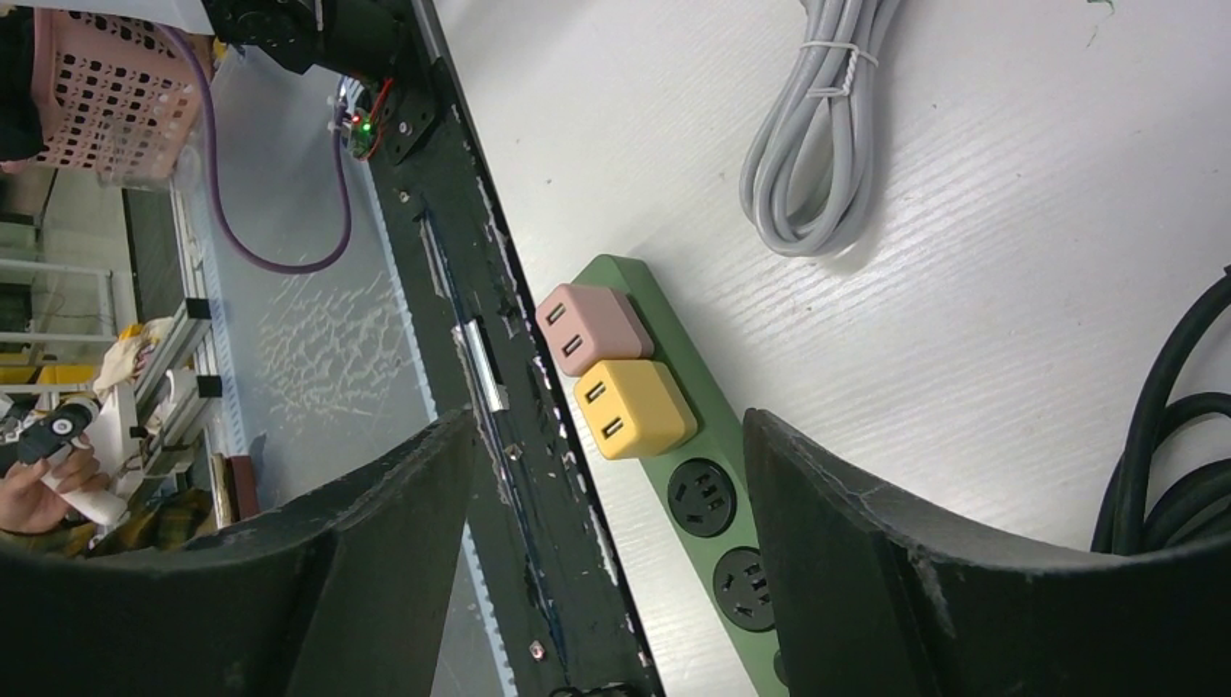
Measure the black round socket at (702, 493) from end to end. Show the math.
True span ~ 3.6 cm
Edge pixels: (702, 459), (702, 537)
Apparent span = 537 - 459 = 78 px
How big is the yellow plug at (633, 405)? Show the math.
True span ~ 4.7 cm
Edge pixels: (611, 360), (658, 455)
Apparent span = sqrt((658 - 611)**2 + (455 - 360)**2) = 106 px
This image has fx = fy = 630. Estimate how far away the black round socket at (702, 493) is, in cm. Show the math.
Depth = focal length * true span / apparent span = 630 * 3.6 / 78 = 29.1 cm
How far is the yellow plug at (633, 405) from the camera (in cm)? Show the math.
Depth = focal length * true span / apparent span = 630 * 4.7 / 106 = 27.9 cm
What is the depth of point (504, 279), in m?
0.429
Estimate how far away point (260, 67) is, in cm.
70.5
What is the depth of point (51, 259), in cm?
412.3
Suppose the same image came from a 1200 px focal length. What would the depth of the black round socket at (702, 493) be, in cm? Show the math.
Depth = focal length * true span / apparent span = 1200 * 3.6 / 78 = 55.4 cm
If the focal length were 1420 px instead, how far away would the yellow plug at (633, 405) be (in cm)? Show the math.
Depth = focal length * true span / apparent span = 1420 * 4.7 / 106 = 63.0 cm
